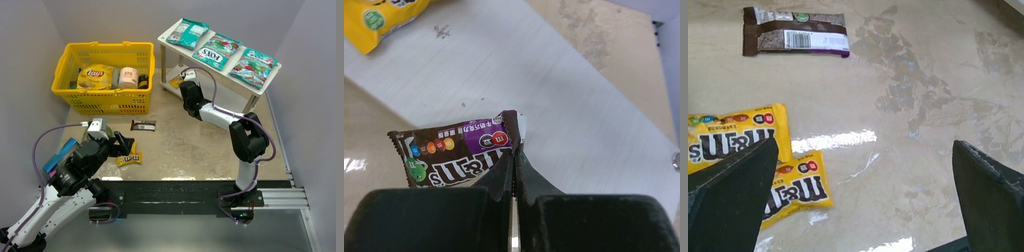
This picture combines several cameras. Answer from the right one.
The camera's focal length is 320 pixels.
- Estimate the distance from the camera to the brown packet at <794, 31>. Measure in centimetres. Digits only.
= 37.5
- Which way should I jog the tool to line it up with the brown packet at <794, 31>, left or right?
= left
